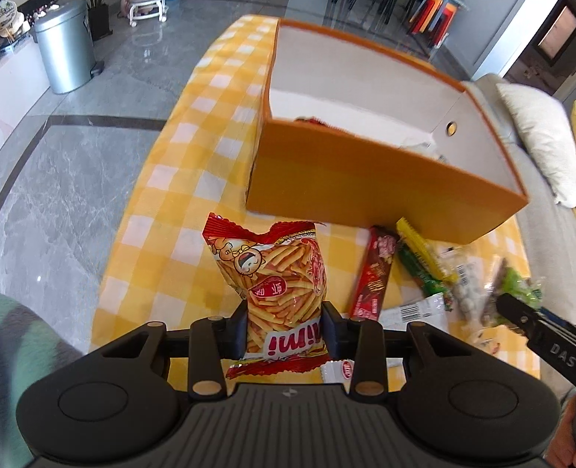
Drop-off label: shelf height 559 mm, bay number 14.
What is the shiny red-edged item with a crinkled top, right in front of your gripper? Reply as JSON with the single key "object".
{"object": "snack bag"}
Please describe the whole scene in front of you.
A table with a yellow and white checked cloth holds an open box and several packaged snacks, with black gripper parts in the foreground. Behind the table is a grey tiled floor with a bin, and there are cushions off to the right.
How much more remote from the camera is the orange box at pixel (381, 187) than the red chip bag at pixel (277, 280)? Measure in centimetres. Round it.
8 cm
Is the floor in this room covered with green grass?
No, the floor is made of grey tiles.
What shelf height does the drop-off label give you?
559 mm
